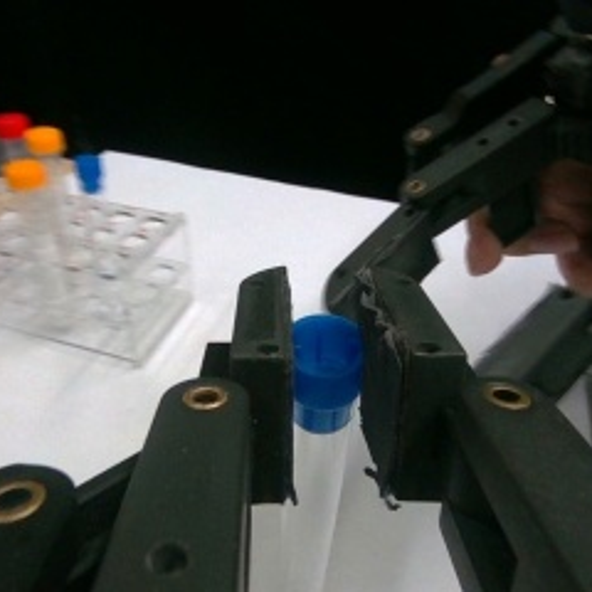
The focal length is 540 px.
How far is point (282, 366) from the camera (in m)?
0.074
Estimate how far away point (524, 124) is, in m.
0.160
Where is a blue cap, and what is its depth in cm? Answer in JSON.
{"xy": [326, 334], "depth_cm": 9.3}
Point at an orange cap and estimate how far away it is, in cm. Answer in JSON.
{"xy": [20, 171], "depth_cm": 29.3}
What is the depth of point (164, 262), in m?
0.382
